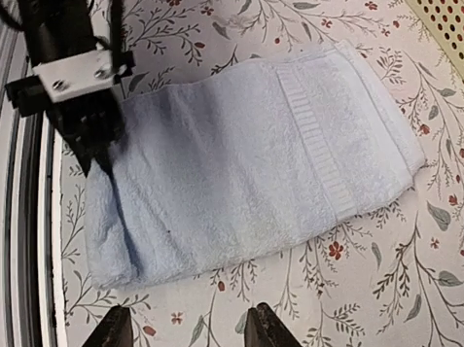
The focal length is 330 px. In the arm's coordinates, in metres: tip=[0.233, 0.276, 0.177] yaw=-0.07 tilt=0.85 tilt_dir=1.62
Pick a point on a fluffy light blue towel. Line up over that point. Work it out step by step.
Fluffy light blue towel: pixel (239, 163)
Spot straight below the gripper: (217, 296)
Error right in the image ≈ 0.024 m
Error up in the image ≈ 0.114 m
Image right, in the arm's axes = (cos(yaw), sin(yaw)) = (cos(-0.07), sin(-0.07)) = (0.998, -0.070)
Image up, in the arm's axes = (-sin(yaw), cos(yaw)) = (0.070, 0.998)
Move = error right × image right + error up × image up = 0.024 × (0.998, -0.070) + 0.114 × (0.070, 0.998) = (0.032, 0.112) m
New position = tip + move = (0.233, 0.276) + (0.032, 0.112) = (0.265, 0.388) m
Distance to move = √(0.032² + 0.112²) = 0.116 m
Lined up already (within 0.02 m)? 0.116 ≥ 0.02, so no
